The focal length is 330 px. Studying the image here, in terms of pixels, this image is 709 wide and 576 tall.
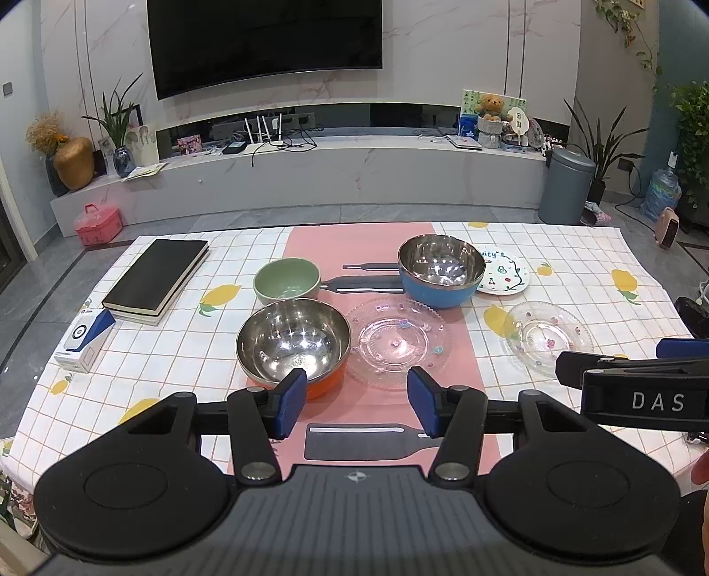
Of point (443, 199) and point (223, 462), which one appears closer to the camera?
point (223, 462)

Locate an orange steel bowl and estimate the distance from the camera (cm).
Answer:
(292, 343), 38.6 cm

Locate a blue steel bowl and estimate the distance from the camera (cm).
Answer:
(441, 270), 48.0 cm

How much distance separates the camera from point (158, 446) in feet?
0.20

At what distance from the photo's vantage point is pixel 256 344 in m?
0.36

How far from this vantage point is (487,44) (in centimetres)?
125.1

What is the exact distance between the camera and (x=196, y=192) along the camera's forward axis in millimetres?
1553

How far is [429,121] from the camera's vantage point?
5.316 feet

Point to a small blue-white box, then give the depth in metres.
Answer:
(84,338), 0.393 metres

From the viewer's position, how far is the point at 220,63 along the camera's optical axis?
1.25 meters

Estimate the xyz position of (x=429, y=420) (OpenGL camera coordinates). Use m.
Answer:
(0.025, -0.042, -0.105)

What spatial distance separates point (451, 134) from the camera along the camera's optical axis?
63.00 inches

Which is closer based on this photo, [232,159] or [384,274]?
[384,274]

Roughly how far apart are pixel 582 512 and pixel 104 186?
2.21m

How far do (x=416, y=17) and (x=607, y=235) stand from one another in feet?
4.55

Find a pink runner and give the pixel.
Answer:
(363, 248)

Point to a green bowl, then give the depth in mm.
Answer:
(287, 282), 494 mm

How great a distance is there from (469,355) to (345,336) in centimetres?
17.2

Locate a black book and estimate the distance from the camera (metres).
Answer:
[154,275], 0.521 metres

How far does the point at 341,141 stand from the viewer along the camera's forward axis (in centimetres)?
154.1

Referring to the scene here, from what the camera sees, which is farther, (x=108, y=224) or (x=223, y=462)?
(x=108, y=224)

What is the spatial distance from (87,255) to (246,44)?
1.45m

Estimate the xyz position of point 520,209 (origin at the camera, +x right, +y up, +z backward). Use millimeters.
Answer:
(915, 477, -1623)
